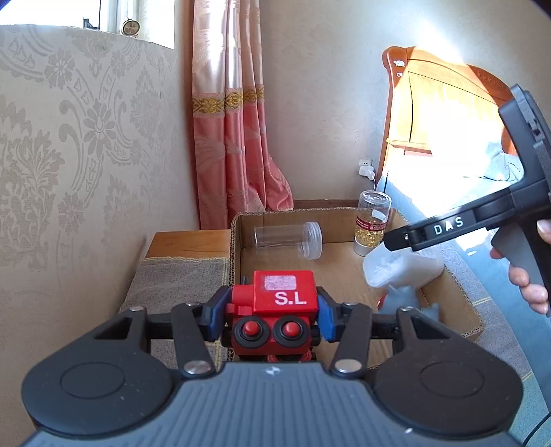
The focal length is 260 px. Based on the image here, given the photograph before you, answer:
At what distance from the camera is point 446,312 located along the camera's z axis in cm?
24.5

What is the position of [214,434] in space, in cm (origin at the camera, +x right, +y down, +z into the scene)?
(-1.1, 4.0, 3.8)

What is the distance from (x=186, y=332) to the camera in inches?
3.08

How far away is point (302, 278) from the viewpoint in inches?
5.57

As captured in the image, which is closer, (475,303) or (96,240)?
(96,240)

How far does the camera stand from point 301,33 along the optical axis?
1.004 meters

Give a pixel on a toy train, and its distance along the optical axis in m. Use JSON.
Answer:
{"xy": [276, 309], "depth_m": 0.123}

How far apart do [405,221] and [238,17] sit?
71.2 centimetres

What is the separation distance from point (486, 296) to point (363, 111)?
1239 millimetres

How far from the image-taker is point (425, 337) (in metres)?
0.078

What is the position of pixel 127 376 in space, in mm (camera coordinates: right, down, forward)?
(-37, 37, 50)

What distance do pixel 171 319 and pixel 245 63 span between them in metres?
0.887

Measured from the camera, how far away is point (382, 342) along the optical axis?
246 millimetres

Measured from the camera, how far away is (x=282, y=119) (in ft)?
4.112

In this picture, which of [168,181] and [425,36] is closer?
[168,181]

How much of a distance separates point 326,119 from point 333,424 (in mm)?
1418

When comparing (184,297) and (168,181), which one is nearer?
(184,297)

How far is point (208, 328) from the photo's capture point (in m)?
0.099
